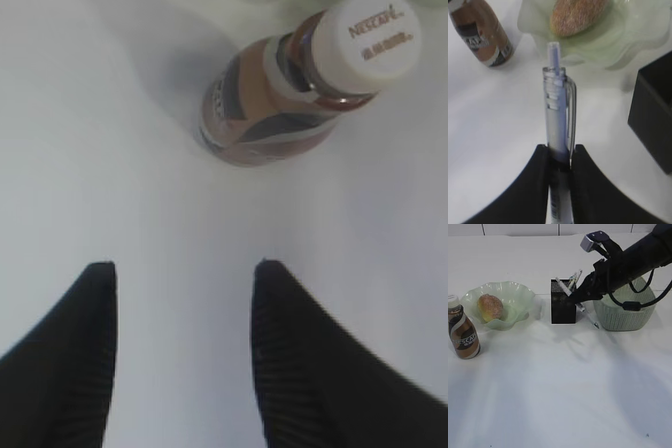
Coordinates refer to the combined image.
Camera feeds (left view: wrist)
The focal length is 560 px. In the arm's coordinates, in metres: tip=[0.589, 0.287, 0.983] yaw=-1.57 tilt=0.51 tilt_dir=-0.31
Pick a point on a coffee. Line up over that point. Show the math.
Coffee: at (290, 98)
Spot straight below the gripper: (120, 248)
Error right in the image ≈ 0.058 m
Error up in the image ≈ 0.065 m
Image right, in the arm's axes = (cos(yaw), sin(yaw)) = (cos(-1.57), sin(-1.57)) = (0.001, -1.000)
Image up, in the arm's axes = (-sin(yaw), cos(yaw)) = (1.000, 0.001)
Move = error right * image right + error up * image up = 0.058 * (0.001, -1.000) + 0.065 * (1.000, 0.001) = (0.065, -0.058) m
New position = tip + move = (0.589, 0.287) + (0.065, -0.058) = (0.654, 0.229) m
Length of the move = sqrt(0.065^2 + (-0.058)^2) = 0.087 m
Lined up before moving (within 0.02 m)? 0.087 >= 0.02, so no
